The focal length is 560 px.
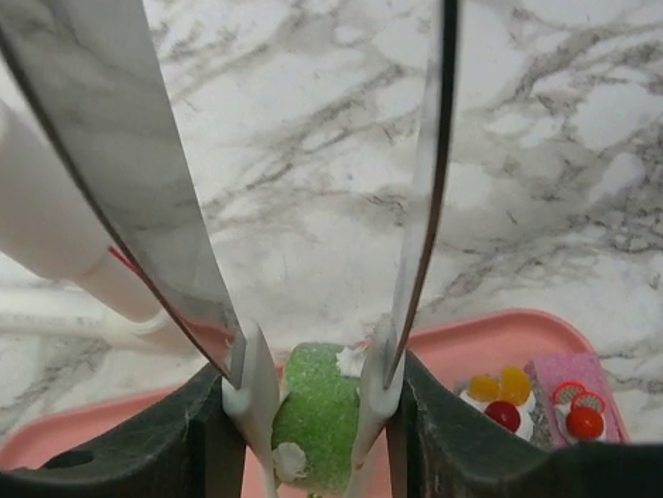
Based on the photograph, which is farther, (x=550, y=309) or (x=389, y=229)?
(x=389, y=229)

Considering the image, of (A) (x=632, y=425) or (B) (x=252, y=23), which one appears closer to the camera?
(A) (x=632, y=425)

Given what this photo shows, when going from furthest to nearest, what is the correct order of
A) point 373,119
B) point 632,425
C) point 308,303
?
point 373,119, point 308,303, point 632,425

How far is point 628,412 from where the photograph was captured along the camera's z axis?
0.25 meters

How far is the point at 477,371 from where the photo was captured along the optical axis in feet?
0.87

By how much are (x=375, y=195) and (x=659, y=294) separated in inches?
6.21

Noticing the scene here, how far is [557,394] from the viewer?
21.6cm

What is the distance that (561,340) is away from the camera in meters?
0.26

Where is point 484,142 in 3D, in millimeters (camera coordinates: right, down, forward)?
(90, -62, 327)

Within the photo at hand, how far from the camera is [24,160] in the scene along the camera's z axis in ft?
0.51

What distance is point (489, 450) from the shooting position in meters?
0.07

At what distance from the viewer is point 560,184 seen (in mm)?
307

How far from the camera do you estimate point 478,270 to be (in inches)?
11.52

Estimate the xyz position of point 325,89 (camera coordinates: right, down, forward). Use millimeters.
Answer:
(-3, -102, 364)

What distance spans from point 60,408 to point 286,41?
271 mm

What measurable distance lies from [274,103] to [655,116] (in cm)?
22.8

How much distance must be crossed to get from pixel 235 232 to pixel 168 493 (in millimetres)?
252

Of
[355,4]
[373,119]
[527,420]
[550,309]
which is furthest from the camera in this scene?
[355,4]

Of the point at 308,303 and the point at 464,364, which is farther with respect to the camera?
the point at 308,303

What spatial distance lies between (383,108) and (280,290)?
0.436 ft

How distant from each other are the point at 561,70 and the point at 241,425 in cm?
30.9

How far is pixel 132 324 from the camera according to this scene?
0.26 metres

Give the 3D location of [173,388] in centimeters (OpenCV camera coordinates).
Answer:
(-8.3, 7.3, 28.8)
